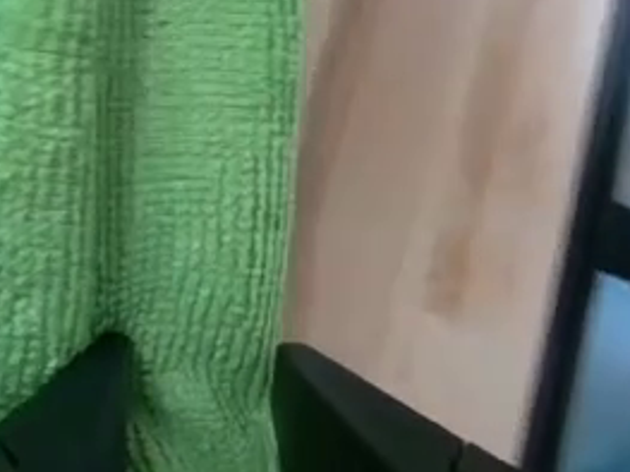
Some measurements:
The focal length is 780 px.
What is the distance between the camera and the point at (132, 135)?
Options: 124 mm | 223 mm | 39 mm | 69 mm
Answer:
124 mm
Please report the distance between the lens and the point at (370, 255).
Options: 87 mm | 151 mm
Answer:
151 mm
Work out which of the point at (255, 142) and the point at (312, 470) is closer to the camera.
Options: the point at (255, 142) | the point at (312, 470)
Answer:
the point at (312, 470)
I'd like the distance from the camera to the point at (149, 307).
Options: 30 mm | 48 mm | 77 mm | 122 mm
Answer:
122 mm
